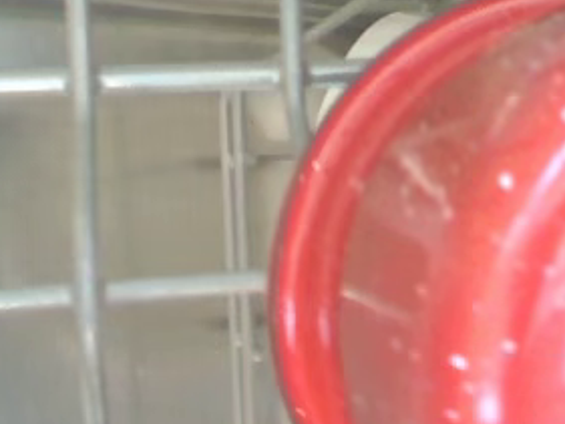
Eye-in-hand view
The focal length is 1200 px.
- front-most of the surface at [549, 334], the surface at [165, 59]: The surface at [549, 334]
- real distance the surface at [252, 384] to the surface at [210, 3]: 0.155 m
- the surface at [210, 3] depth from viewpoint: 0.480 m
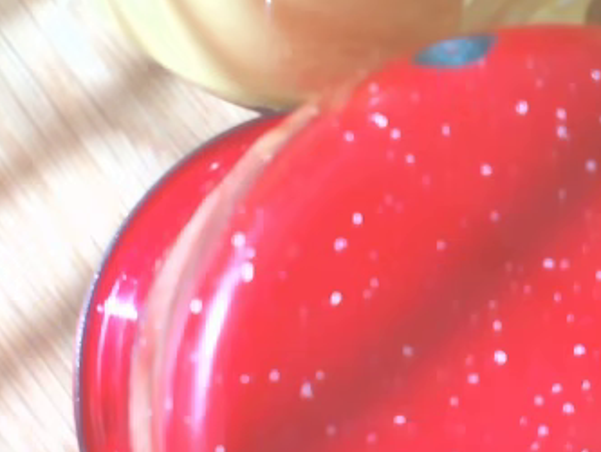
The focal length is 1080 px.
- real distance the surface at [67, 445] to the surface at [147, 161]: 0.047 m
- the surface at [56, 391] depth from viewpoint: 0.168 m
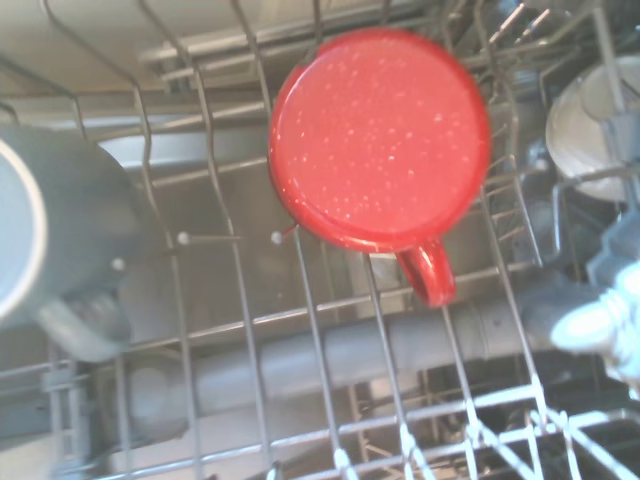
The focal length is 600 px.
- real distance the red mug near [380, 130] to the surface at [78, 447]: 0.209 m
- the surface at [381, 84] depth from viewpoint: 0.219 m
